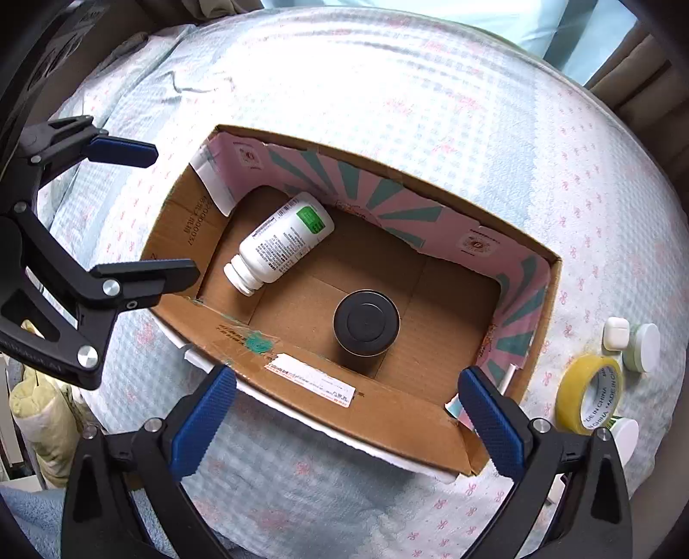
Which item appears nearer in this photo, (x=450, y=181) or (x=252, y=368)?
(x=252, y=368)

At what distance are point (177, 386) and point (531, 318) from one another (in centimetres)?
34.8

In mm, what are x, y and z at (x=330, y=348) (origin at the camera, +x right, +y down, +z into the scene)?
(-14, 53, 236)

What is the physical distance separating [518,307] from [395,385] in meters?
0.128

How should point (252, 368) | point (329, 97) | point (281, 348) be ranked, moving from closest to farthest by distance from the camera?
point (252, 368)
point (281, 348)
point (329, 97)

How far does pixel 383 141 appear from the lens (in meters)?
0.263

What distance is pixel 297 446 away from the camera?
22.6cm

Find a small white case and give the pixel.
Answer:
(615, 333)

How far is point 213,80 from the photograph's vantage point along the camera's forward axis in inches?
12.71

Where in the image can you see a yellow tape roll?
(589, 394)

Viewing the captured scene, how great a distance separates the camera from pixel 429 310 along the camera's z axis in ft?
0.766

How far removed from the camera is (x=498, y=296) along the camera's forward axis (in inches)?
8.87

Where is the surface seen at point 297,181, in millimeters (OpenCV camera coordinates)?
(-44, -100, 226)

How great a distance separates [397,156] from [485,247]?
0.478ft

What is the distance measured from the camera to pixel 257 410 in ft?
0.770

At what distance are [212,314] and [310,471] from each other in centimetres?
18.3

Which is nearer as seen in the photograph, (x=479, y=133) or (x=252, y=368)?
(x=252, y=368)

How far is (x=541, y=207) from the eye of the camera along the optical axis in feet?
0.773

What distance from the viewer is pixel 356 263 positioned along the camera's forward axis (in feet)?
0.809
